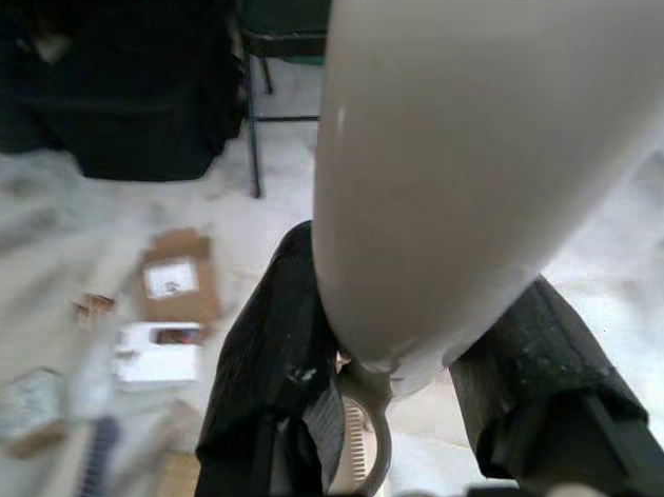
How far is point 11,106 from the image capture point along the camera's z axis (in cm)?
97.0

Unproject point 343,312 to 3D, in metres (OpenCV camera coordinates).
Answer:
(0.002, 0.010, 0.067)

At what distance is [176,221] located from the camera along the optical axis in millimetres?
959

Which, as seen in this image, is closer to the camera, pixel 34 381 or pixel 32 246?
pixel 34 381

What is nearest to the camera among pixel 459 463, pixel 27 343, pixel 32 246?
pixel 459 463

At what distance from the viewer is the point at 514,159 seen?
5.4cm

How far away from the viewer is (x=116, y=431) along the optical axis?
0.747 m

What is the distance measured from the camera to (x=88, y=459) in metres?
0.725

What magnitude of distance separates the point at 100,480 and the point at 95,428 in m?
0.084

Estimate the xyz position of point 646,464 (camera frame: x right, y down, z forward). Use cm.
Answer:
(4.5, 3.1, 6.0)

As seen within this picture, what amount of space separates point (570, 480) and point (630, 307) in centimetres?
96.3

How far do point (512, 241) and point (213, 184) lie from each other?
1.017 meters

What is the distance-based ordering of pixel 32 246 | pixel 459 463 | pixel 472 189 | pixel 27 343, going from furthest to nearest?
pixel 32 246
pixel 27 343
pixel 459 463
pixel 472 189

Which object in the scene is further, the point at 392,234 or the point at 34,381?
the point at 34,381

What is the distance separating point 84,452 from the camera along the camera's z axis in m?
0.732

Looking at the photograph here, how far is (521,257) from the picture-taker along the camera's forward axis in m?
0.065

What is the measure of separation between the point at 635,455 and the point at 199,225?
956 millimetres

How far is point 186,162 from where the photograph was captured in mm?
977

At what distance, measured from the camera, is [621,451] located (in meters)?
0.061

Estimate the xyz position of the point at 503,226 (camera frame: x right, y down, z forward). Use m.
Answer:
(0.024, -0.003, 0.060)

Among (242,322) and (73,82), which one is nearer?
(242,322)

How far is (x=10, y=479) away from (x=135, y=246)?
45.5cm

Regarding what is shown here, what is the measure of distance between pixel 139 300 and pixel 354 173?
0.880m
